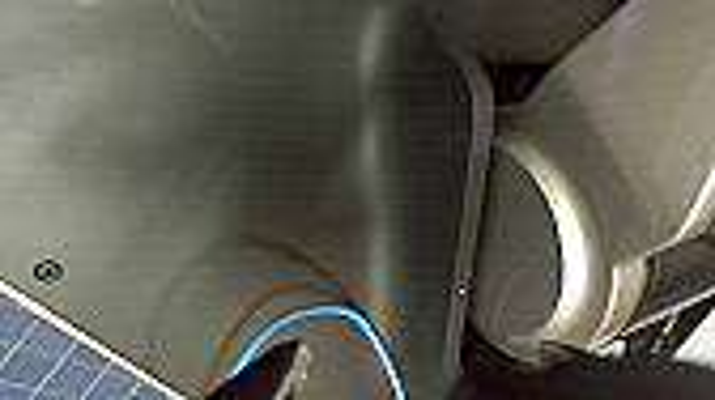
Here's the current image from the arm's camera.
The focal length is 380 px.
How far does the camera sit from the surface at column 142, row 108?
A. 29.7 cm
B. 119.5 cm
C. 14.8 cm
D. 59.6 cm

C. 14.8 cm

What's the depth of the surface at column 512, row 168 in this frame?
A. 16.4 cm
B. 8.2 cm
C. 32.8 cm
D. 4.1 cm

A. 16.4 cm

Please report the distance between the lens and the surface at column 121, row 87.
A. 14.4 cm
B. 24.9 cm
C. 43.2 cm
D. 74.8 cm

A. 14.4 cm

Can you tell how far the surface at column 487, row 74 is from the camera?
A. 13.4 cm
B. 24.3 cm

B. 24.3 cm

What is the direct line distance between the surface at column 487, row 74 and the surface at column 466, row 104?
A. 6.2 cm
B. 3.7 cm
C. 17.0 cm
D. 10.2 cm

D. 10.2 cm

